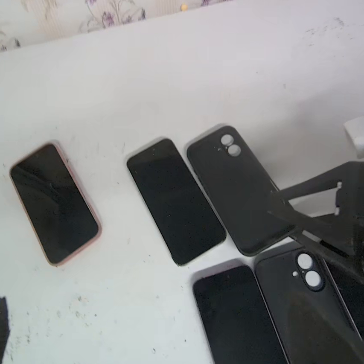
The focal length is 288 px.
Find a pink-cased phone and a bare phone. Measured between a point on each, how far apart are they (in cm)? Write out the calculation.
Pink-cased phone: pixel (55, 202), depth ~ 37.6 cm
Bare phone: pixel (174, 202), depth ~ 36.2 cm
Gap across the image ~ 15.5 cm
Depth gap = 37.6 - 36.2 = 1.4 cm
Distance = sqrt(gap across the image**2 + depth gap**2) = sqrt(15.5**2 + 1.4**2) = 15.6 cm
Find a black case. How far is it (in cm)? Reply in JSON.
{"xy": [232, 189], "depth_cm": 36.5}
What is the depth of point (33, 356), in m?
0.315
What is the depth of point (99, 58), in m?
0.484
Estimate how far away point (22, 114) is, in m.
0.452
